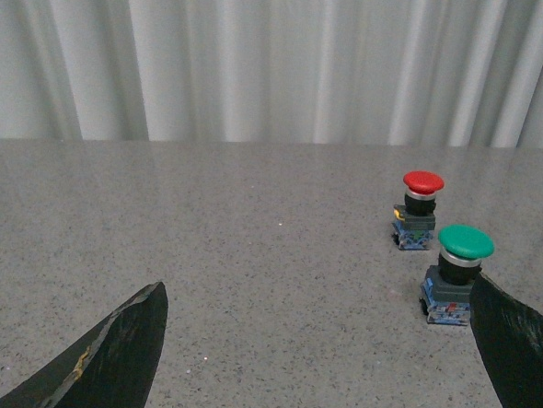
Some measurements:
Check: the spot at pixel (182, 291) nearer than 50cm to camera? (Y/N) Y.
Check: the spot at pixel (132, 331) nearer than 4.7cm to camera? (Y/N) N.
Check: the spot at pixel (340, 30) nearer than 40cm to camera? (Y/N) N.
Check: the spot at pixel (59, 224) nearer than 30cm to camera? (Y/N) N.
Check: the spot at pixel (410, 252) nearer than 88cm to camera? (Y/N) Y.
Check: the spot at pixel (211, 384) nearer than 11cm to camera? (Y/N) N.
